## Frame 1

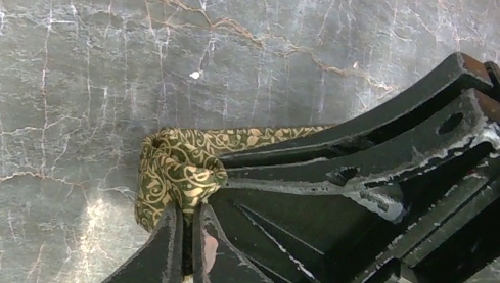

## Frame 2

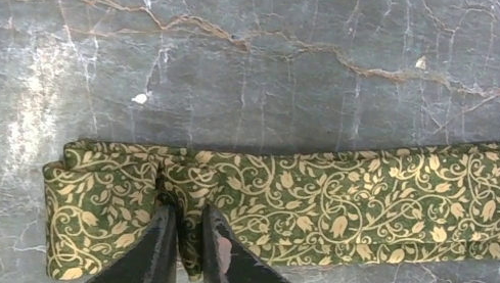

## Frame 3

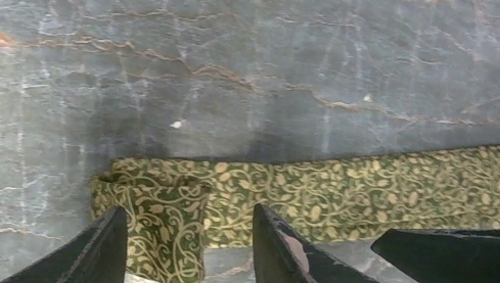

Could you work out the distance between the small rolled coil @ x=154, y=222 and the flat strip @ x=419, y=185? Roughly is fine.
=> ~16 centimeters
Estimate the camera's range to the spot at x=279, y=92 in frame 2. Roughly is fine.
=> ~17 centimeters
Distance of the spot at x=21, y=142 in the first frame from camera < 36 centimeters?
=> yes
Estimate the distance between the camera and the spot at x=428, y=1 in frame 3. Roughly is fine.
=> ~26 centimeters
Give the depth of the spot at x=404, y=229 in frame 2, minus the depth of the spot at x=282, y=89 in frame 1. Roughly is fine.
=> -7 centimeters
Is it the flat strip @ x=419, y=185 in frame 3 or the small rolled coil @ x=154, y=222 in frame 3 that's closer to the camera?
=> the small rolled coil
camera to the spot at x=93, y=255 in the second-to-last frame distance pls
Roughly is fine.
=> ~14 centimeters
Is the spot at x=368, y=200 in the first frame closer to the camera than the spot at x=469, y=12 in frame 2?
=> yes
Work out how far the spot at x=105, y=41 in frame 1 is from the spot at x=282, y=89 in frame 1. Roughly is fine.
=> ~10 centimeters
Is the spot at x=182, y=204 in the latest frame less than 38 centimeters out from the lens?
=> yes
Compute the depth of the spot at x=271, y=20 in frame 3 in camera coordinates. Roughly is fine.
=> ~22 centimeters
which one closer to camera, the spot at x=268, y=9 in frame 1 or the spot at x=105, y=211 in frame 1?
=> the spot at x=105, y=211 in frame 1
